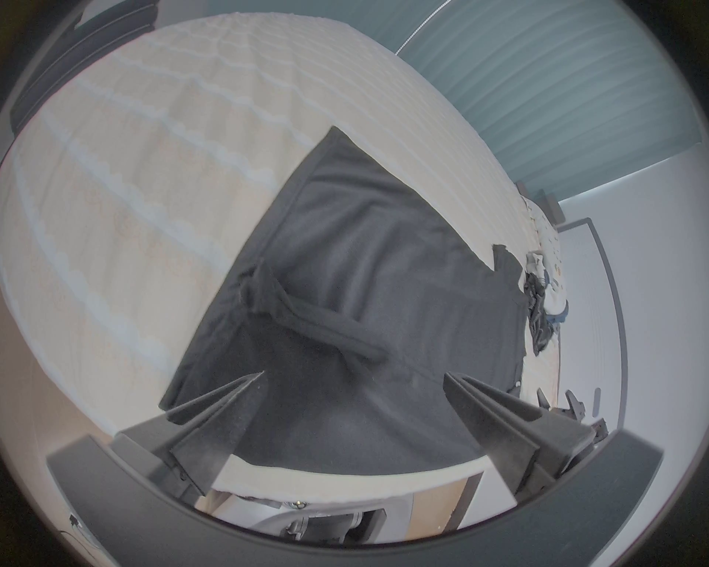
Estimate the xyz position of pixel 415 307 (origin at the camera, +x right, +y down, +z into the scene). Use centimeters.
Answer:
(6.4, 2.6, 19.6)

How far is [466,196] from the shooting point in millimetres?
359

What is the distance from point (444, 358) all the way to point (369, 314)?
0.119 m

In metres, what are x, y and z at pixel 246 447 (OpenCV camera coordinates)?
(-0.074, 0.113, 0.096)

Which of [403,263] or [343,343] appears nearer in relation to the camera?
[343,343]

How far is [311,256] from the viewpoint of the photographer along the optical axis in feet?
0.485

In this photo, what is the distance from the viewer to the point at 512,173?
1.143 m

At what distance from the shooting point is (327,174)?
6.74 inches

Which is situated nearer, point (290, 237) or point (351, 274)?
point (290, 237)

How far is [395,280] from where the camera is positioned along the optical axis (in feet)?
0.618

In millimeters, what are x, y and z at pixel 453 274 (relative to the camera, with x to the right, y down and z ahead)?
(137, -12, 248)

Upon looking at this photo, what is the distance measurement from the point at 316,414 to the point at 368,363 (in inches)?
2.31

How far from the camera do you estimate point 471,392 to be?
0.069 meters

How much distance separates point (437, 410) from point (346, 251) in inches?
8.10

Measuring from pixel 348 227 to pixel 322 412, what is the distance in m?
0.156

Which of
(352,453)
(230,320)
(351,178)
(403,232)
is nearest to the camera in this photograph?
(230,320)

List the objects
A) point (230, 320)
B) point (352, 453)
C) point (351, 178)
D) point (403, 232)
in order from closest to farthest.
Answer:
point (230, 320) < point (352, 453) < point (351, 178) < point (403, 232)

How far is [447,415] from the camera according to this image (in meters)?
0.197

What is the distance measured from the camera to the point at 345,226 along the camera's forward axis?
0.556 ft

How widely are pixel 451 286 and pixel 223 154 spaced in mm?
291

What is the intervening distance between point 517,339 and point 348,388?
0.455m

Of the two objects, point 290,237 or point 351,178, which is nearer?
point 290,237

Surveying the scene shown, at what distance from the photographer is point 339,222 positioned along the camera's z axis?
0.549ft
